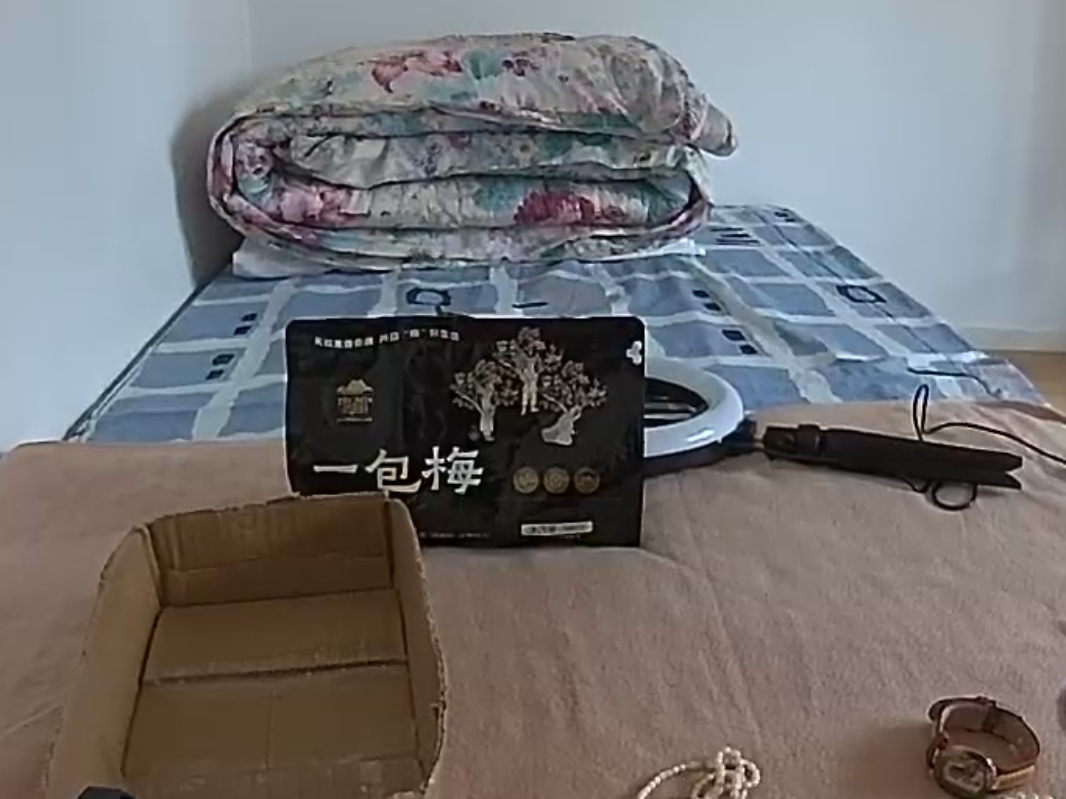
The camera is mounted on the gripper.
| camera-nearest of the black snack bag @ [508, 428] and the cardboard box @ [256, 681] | the cardboard box |
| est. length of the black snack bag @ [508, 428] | 23 centimetres |
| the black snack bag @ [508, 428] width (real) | 15 centimetres |
